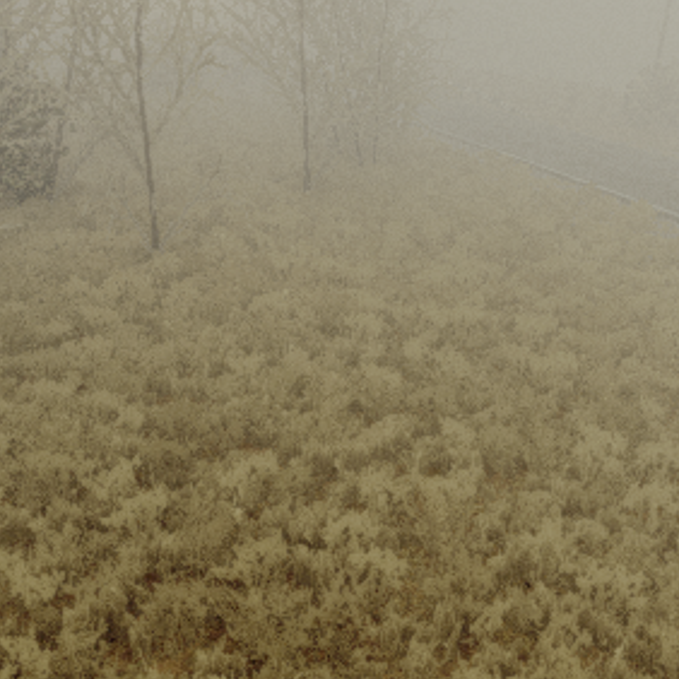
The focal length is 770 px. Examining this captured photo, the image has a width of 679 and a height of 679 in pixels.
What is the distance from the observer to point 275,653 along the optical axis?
5.81 m

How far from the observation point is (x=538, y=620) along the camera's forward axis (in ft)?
21.1

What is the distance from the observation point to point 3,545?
7.81 metres

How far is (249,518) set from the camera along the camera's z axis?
8.15 meters

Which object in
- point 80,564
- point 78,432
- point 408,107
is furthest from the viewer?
point 408,107

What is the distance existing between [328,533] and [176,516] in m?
1.42

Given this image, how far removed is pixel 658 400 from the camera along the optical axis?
10362mm

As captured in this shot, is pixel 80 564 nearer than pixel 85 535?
Yes

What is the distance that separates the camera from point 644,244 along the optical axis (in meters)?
16.0

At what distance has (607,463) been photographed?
27.0ft

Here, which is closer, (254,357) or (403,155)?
(254,357)

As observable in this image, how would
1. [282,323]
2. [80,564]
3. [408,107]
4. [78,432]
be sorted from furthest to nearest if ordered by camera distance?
[408,107]
[282,323]
[78,432]
[80,564]

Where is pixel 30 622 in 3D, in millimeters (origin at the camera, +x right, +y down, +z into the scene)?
(-2326, 2156, 6706)

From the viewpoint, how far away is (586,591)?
6476 mm

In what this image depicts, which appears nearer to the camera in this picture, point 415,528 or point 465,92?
point 415,528

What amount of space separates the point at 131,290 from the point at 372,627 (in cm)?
801

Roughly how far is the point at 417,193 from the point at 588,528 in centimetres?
1369

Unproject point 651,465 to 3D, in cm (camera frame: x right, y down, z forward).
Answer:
(365, 147, 868)

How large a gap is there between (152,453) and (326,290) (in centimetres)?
569

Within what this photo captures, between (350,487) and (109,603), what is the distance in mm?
2575

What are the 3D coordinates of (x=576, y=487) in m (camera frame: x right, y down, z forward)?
(2.50, 1.54, 7.92)

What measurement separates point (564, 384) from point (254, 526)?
458 cm
